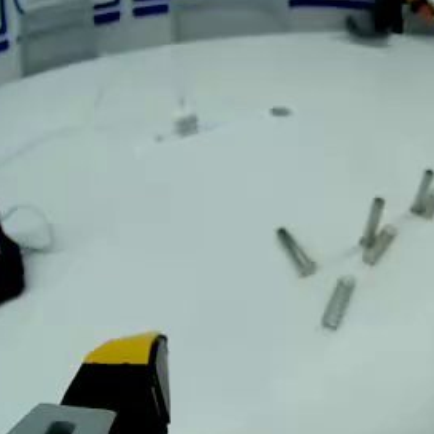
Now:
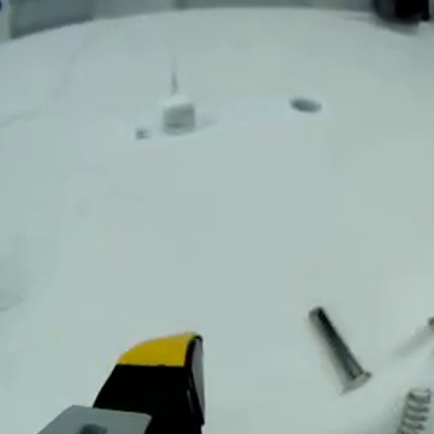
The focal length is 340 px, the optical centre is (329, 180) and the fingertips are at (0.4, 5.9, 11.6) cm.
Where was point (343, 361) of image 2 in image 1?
[298, 260]
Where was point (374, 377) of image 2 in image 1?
[319, 270]
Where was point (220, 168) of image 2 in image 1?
[218, 156]
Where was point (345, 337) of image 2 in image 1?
[300, 247]
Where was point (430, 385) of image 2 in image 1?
[354, 276]
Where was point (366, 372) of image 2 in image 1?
[314, 267]
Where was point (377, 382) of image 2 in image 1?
[321, 273]
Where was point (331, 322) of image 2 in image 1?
[290, 235]
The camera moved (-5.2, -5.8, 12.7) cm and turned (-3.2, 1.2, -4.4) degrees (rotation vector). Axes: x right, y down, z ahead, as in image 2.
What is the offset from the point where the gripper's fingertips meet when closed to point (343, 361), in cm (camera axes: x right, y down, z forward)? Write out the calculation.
In image 1: (298, 260)
Lens distortion: too large to triangulate
Depth by eye ~ 18.5 cm
Right of the camera ~ 0.9 cm
Down from the camera ~ 11.0 cm
Offset = (right, down, depth) - fingertips = (0.9, 11.0, 18.5) - (0.4, 5.9, 11.6) = (0.5, 5.1, 6.9) cm
Between the fingers? no
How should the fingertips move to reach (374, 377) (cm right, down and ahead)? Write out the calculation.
In image 1: (319, 270)
Lens distortion: too large to triangulate
Depth by eye ~ 18.8 cm
Right of the camera ~ 2.8 cm
Down from the camera ~ 12.5 cm
Offset = (right, down, depth) - fingertips = (2.8, 12.5, 18.8) - (0.4, 5.9, 11.6) = (2.4, 6.6, 7.2) cm
Between the fingers? no
